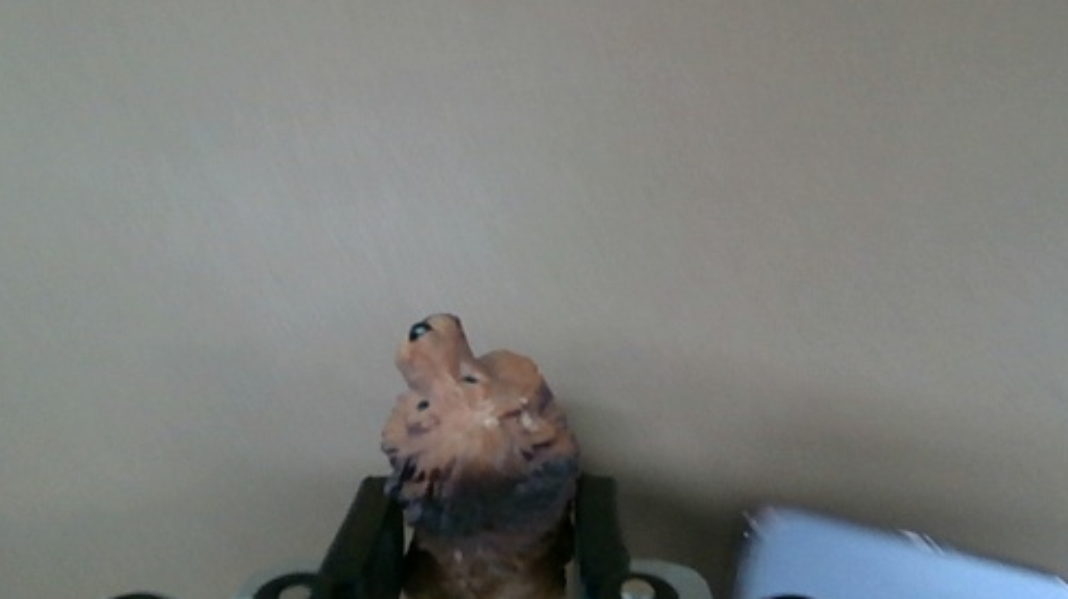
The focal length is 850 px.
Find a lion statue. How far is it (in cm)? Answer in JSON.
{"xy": [474, 443], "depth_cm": 13.6}
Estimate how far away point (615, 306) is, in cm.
21.3
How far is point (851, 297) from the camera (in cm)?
21.5
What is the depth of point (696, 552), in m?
0.202
